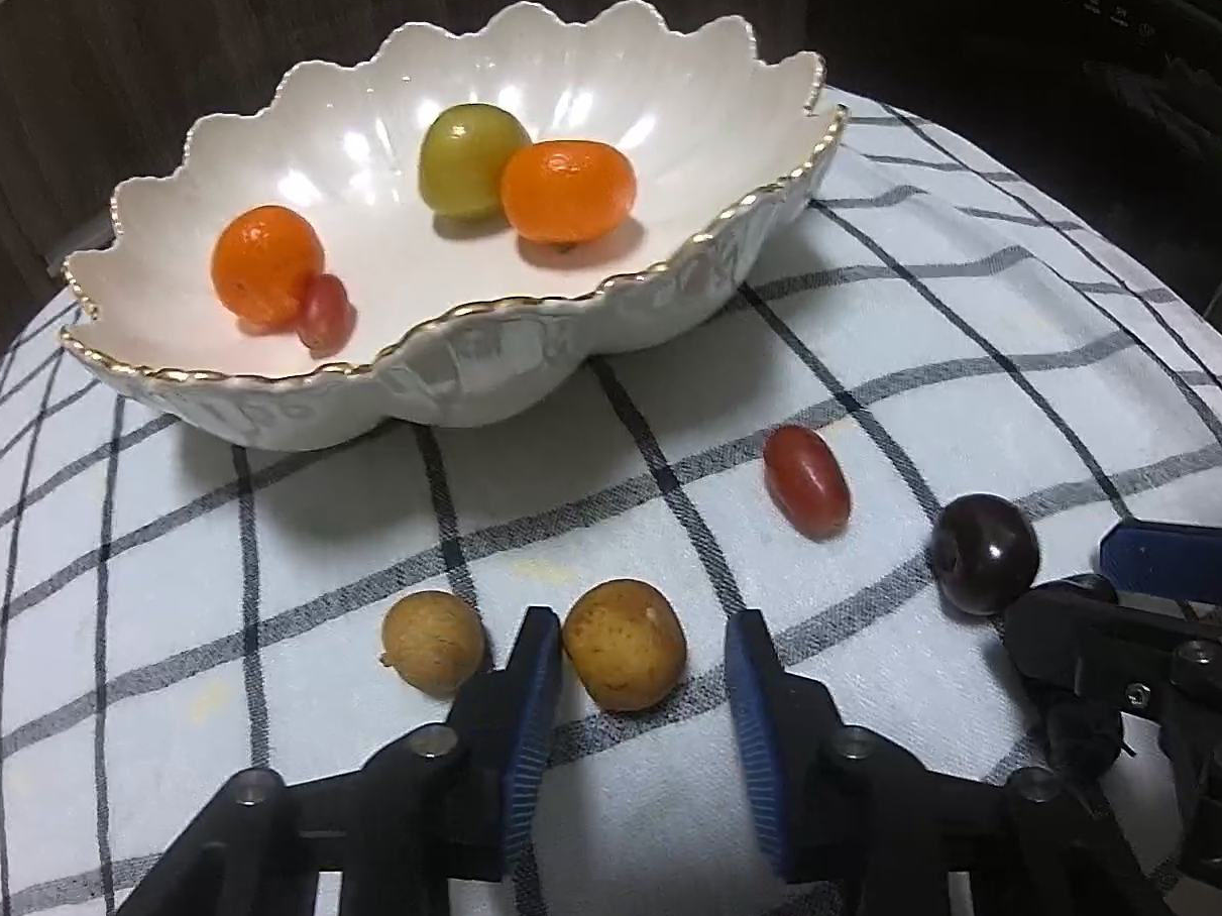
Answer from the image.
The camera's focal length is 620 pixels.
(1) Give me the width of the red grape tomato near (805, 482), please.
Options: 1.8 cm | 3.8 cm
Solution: 1.8 cm
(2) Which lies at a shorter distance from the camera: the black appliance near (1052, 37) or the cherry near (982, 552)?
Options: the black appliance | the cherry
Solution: the cherry
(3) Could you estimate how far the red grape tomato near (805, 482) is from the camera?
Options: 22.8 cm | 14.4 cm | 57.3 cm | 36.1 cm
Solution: 14.4 cm
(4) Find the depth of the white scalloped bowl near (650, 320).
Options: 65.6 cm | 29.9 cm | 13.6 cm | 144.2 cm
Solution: 13.6 cm
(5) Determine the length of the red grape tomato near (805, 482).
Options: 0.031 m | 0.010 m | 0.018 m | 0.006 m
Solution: 0.031 m
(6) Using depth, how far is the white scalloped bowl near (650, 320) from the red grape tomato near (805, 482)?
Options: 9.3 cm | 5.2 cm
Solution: 5.2 cm
